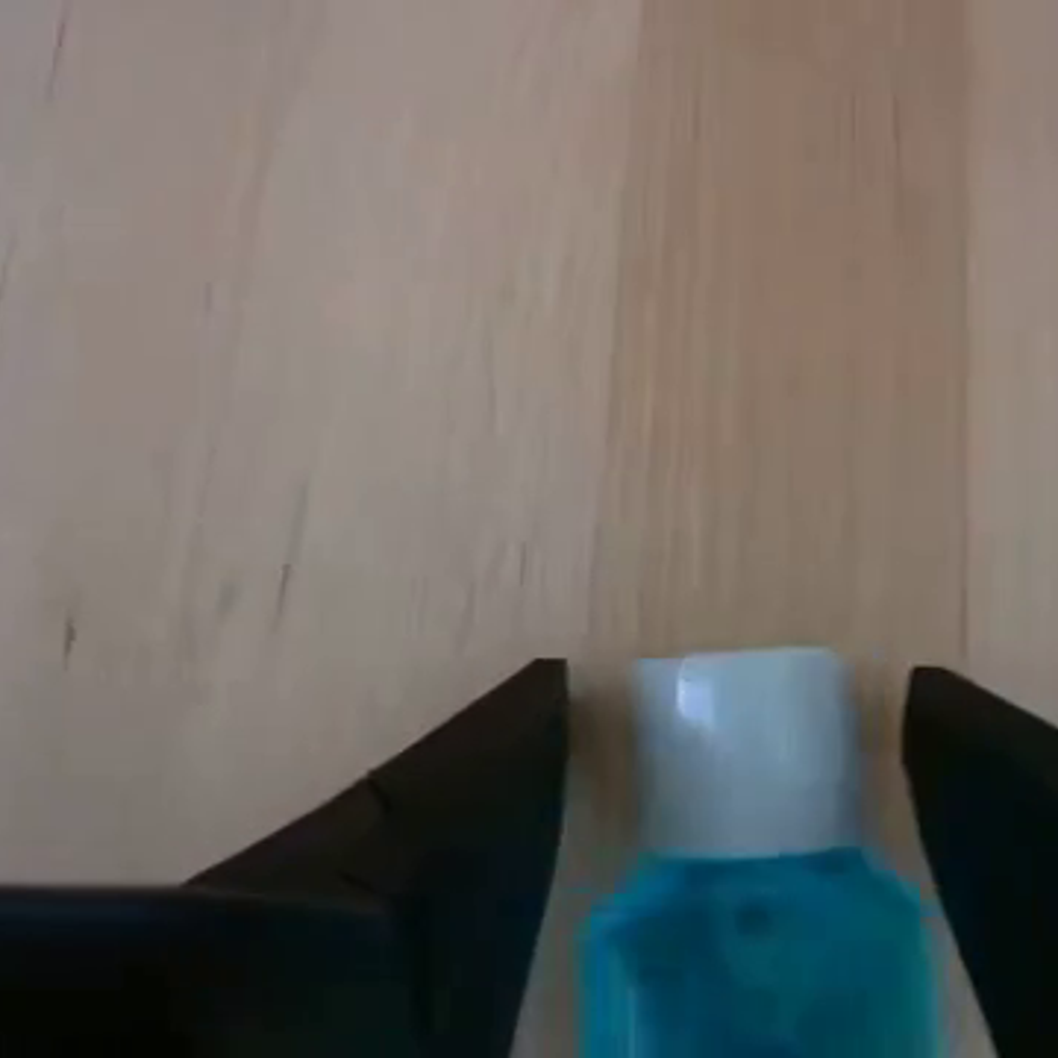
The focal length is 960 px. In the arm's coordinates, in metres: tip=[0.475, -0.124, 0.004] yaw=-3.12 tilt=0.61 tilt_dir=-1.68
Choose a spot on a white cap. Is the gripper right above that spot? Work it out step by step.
White cap: at (747, 753)
Where the gripper would land: (734, 704)
Error right in the picture: about 0.000 m
Error up in the picture: about -0.006 m
Picture right, in the arm's axes = (cos(yaw), sin(yaw)) = (cos(-3.12), sin(-3.12)) = (-1.000, -0.022)
Picture up, in the arm's axes = (-sin(yaw), cos(yaw)) = (0.022, -1.000)
Move = error right * picture right + error up * picture up = 0.000 * (-1.000, -0.022) + (-0.006) * (0.022, -1.000) = (0.000, 0.006) m
New position = tip + move = (0.475, -0.124) + (0.000, 0.006) = (0.475, -0.118) m
Distance to move = sqrt(0.000^2 + 0.006^2) = 0.006 m
Lined up (within 0.02 m)? 0.006 < 0.02, so yes
